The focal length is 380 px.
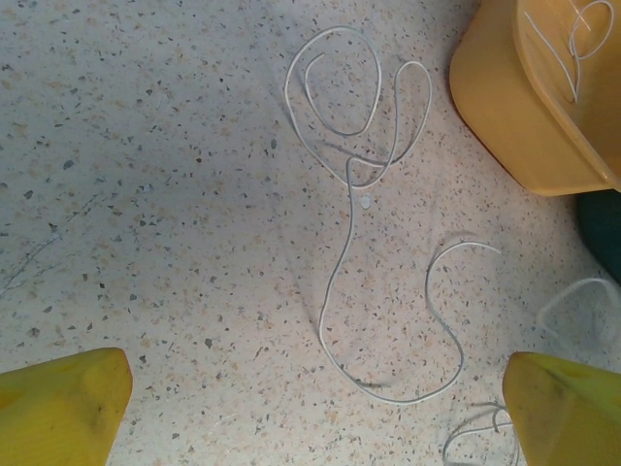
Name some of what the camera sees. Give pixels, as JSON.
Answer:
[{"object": "white wire", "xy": [572, 39]}, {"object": "white cable", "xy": [349, 184]}]

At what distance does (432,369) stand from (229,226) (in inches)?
5.87

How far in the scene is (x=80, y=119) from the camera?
0.16 meters

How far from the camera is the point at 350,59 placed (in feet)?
0.77

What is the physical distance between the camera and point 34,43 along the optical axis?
0.513ft

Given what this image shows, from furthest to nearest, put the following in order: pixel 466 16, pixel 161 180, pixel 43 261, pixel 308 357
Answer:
1. pixel 466 16
2. pixel 308 357
3. pixel 161 180
4. pixel 43 261

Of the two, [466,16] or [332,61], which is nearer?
[332,61]

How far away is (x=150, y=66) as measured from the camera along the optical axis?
177mm

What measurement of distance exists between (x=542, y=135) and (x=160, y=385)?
0.837 ft

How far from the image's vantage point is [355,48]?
0.24 m

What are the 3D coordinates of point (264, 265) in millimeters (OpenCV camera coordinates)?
(-23, 16, 189)

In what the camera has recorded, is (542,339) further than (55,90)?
Yes

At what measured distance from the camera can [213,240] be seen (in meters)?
0.18

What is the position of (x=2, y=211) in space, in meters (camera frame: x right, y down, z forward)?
(-0.118, -0.008, 0.143)

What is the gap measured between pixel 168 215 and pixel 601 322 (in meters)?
0.36

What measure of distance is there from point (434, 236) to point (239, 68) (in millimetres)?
155

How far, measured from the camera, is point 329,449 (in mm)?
190

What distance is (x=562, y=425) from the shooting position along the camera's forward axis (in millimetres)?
73
